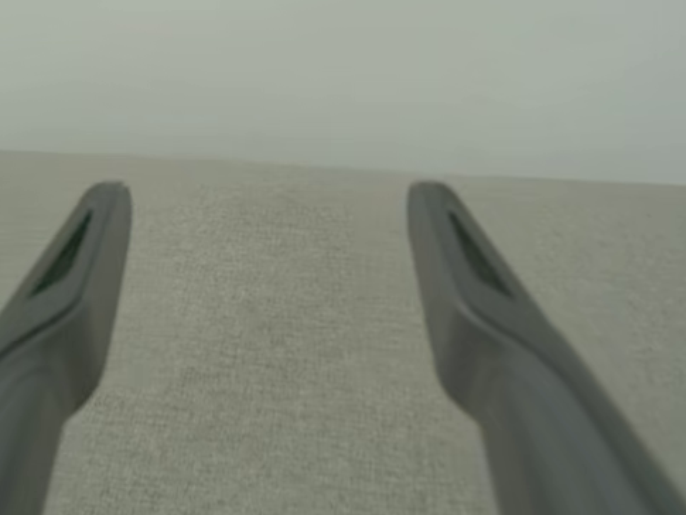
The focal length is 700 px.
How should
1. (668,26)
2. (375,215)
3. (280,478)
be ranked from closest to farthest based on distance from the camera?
(280,478)
(375,215)
(668,26)

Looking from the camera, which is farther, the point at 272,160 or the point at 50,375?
the point at 272,160

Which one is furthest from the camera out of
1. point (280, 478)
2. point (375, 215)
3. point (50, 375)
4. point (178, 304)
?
point (375, 215)

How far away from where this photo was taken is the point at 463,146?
0.657 metres

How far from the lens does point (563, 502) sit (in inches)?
2.68

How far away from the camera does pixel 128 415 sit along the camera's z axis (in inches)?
10.71

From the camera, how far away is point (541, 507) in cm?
7.0

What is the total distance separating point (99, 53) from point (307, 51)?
19.9 cm

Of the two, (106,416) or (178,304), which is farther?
(178,304)

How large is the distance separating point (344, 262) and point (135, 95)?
14.58 inches

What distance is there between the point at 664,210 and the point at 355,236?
20.8 centimetres

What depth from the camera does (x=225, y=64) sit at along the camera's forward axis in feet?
2.030

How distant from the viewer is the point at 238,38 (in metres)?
0.607

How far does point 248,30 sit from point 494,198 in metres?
0.287

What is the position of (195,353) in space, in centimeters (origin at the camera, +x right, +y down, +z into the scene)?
(-6.4, 4.1, 30.2)

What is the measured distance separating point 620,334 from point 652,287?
52 mm

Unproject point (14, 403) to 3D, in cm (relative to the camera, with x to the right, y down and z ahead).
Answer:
(-3.5, 1.6, 7.2)

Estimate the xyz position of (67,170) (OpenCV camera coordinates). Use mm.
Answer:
(-193, -60, 462)

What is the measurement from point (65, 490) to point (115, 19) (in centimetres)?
48.0

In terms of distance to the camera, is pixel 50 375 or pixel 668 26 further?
pixel 668 26

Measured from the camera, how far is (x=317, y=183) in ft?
1.511

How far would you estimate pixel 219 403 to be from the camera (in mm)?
281

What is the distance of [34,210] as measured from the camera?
400mm
